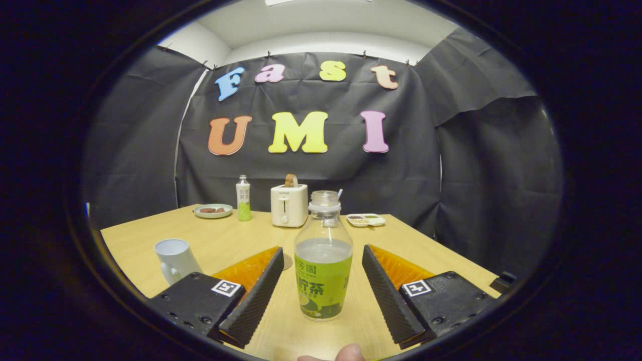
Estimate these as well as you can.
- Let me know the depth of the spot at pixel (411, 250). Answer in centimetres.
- Around 37.1 centimetres.
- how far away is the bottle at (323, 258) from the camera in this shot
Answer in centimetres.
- Around 12.4 centimetres.
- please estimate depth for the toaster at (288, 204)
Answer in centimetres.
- Around 57.4 centimetres.
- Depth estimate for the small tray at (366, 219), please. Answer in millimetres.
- Around 645 millimetres.
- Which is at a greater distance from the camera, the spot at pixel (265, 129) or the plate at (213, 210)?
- The spot at pixel (265, 129).
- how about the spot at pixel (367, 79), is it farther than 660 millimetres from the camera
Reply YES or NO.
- YES.
